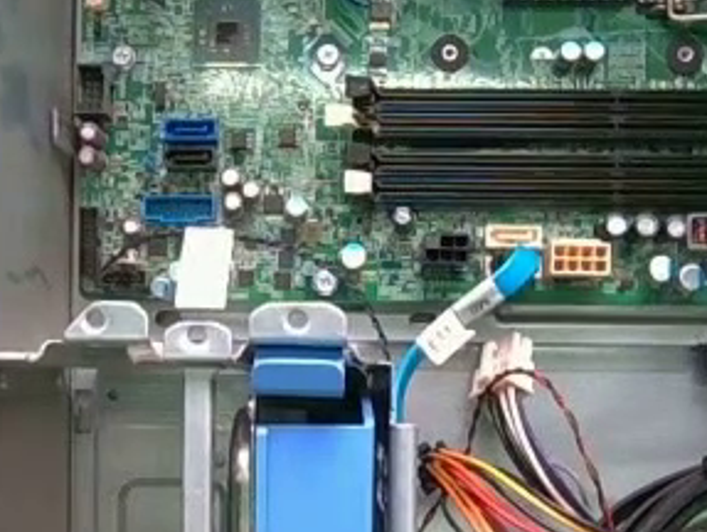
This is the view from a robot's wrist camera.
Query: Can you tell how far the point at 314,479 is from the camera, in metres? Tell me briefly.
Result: Roughly 0.171 metres from the viewpoint.
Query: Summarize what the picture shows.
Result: The picture shows a green circuit board with memory slots and colored connectors mounted in a metal case, with a blue plastic part, a blue cable and bundled wires below it.
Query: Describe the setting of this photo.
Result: It is the inside of an open metal computer case.
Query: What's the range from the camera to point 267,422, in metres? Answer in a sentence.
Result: That's 0.175 metres.
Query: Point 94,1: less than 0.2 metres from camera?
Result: no
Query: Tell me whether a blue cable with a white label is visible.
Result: Yes, there is a blue cable with a white label on it.
